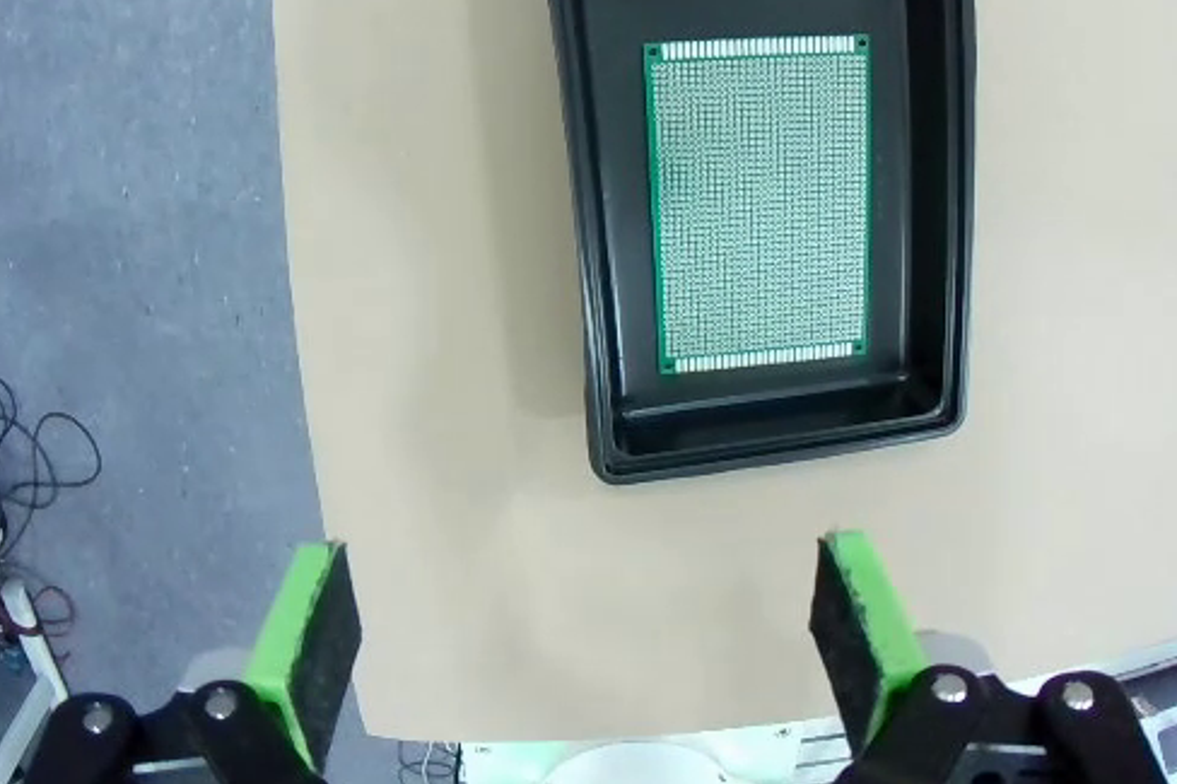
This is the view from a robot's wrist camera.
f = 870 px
The image puts the green BCB at a depth of 300 millimeters.
The length of the green BCB is about 119 millimeters.
